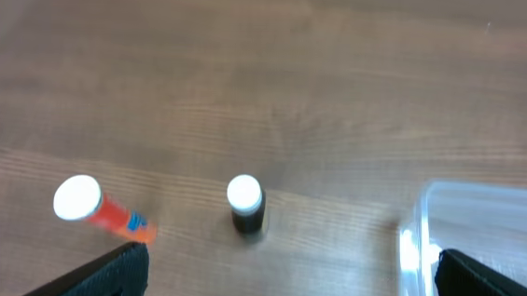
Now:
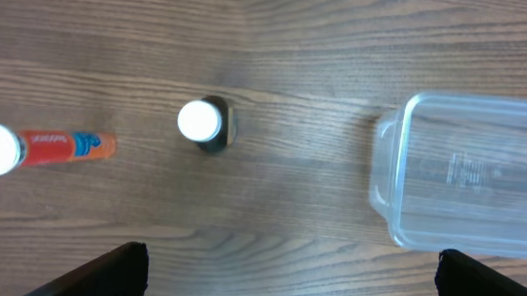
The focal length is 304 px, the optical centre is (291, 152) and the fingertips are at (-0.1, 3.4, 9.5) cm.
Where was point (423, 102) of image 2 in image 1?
[439, 189]
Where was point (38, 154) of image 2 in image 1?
[106, 212]
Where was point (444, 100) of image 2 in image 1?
[457, 188]
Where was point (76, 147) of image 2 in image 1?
[130, 219]
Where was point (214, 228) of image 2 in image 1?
out of view
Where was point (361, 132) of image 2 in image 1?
[384, 234]
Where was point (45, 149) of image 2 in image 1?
[111, 210]
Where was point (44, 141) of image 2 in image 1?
[113, 204]
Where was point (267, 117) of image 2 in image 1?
[296, 216]
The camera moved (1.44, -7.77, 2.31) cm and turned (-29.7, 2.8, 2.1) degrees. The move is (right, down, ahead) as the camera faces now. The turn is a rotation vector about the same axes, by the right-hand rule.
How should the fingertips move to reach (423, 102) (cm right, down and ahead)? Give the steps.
Match in image 1: (439, 189)
Lens distortion: small
Corrected for the turn = (439, 189) rotated by (29.7, -2.8, -2.1) degrees = (430, 20)
Shift in y = 20 - 102 = -82 px
Pixels from centre = 20 - 152 = -132 px
Depth = (focal length * move down - pixels from centre * move ahead) / shift = (304 * (-7.77) - (-132) * 2.31) / (-82) = (-2362.08 - (-304.92)) / (-82) = -2057.16 / (-82) = 25.1 cm
Right of the camera = (x - centre x) * depth / focal length = (423 - 291) * 25.1 / 304 = 10.9 cm
Down from the camera = (y - centre y) * depth / focal length = (102 - 152) * 25.1 / 304 = -4.1 cm
From the fingertips = (right, down, depth) - fingertips = (10.9, -4.1, 25.1) - (-0.1, 3.4, 9.5) = (11.0, -7.5, 15.6) cm
Would the fingertips close on that exact spot? no
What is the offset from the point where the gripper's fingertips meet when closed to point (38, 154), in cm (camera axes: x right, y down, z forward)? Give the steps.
Match in image 1: (106, 212)
Lens distortion: small
Corrected for the turn = (106, 212) rotated by (29.7, -2.8, -2.1) degrees = (78, 57)
Shift in y = 57 - 154 = -97 px
Pixels from centre = 57 - 152 = -95 px
Depth = (focal length * move down - pixels from centre * move ahead) / shift = (304 * (-7.77) - (-95) * 2.31) / (-97) = (-2362.08 - (-219.45)) / (-97) = -2142.63 / (-97) = 22.1 cm
Right of the camera: about -18.6 cm
Down from the camera: about 0.1 cm
From the fingertips = (right, down, depth) - fingertips = (-18.6, 0.1, 22.1) - (-0.1, 3.4, 9.5) = (-18.5, -3.3, 12.6) cm
Would the fingertips close on that exact spot? no
